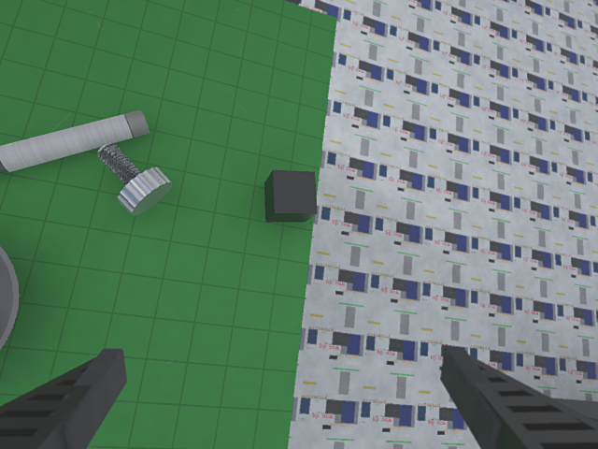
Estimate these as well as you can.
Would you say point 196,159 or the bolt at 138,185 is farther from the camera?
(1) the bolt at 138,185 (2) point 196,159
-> 2
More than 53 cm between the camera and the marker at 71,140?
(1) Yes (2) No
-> 2
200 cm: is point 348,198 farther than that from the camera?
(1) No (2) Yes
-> 1
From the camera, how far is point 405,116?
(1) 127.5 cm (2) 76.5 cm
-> 1
